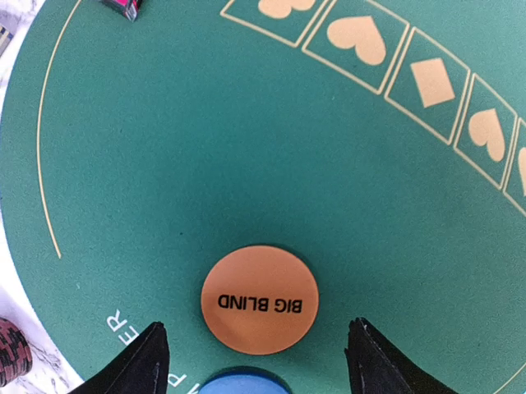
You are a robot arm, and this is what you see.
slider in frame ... Nope.
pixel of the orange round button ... column 259, row 300
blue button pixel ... column 242, row 384
